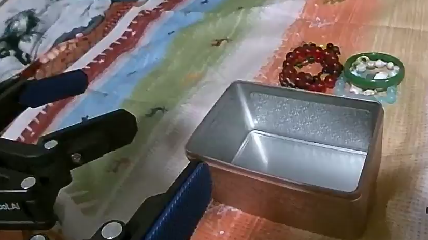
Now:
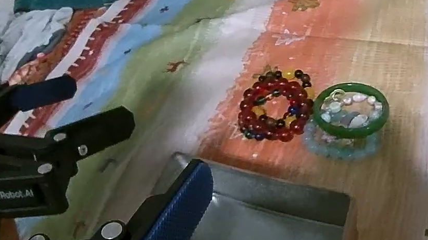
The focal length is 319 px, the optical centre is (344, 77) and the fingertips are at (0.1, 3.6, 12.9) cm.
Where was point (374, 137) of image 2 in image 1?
[392, 89]
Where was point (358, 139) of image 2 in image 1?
[380, 90]
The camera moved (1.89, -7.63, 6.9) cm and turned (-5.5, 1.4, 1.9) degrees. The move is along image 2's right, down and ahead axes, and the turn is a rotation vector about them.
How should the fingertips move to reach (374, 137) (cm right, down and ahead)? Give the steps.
In image 1: (392, 89)
Lens distortion: small
Corrected for the turn = (392, 89) rotated by (5.5, -1.4, -1.9) degrees = (384, 57)
Shift in y = 57 - 137 = -80 px
Pixels from centre = 57 - 77 = -20 px
Depth = (focal length * move down - pixels from centre * move ahead) / shift = (319 * (-7.63) - (-20) * 6.9) / (-80) = (-2433.97 - (-138)) / (-80) = -2295.97 / (-80) = 28.7 cm
Right of the camera = (x - centre x) * depth / focal length = (374 - 344) * 28.7 / 319 = 2.7 cm
Down from the camera = (y - centre y) * depth / focal length = (137 - 77) * 28.7 / 319 = 5.4 cm
Offset = (right, down, depth) - fingertips = (2.7, 5.4, 28.7) - (0.1, 3.6, 12.9) = (2.6, 1.8, 15.8) cm
Between the fingers? no
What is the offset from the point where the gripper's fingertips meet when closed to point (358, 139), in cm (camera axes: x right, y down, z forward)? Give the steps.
In image 1: (380, 90)
Lens distortion: small
Corrected for the turn = (380, 90) rotated by (5.5, -1.4, -1.9) degrees = (372, 58)
Shift in y = 58 - 139 = -81 px
Pixels from centre = 58 - 77 = -19 px
Depth = (focal length * move down - pixels from centre * move ahead) / shift = (319 * (-7.63) - (-19) * 6.9) / (-81) = (-2433.97 - (-131.1)) / (-81) = -2302.87 / (-81) = 28.4 cm
Right of the camera = (x - centre x) * depth / focal length = (358 - 344) * 28.4 / 319 = 1.2 cm
Down from the camera = (y - centre y) * depth / focal length = (139 - 77) * 28.4 / 319 = 5.5 cm
Offset = (right, down, depth) - fingertips = (1.2, 5.5, 28.4) - (0.1, 3.6, 12.9) = (1.1, 1.9, 15.5) cm
Between the fingers? no
